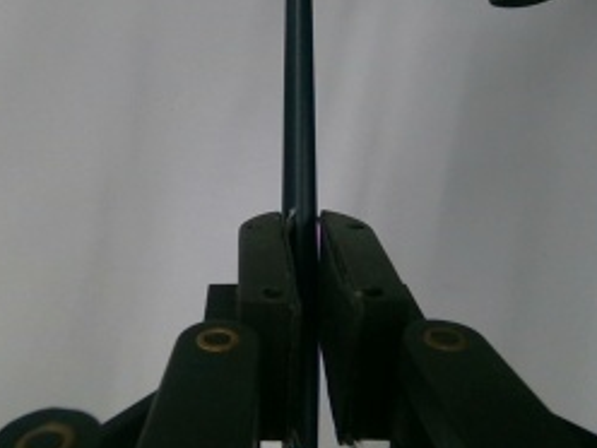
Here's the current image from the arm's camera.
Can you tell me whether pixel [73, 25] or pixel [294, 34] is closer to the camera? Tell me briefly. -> Looks like pixel [294, 34].
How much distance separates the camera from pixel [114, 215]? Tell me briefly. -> Roughly 8.7 inches.
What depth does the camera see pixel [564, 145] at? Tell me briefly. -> It's roughly 9.1 inches from the lens.
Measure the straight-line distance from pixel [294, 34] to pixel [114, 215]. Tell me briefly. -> Approximately 5.9 inches.
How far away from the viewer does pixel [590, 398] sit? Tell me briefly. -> 8.5 inches, roughly.
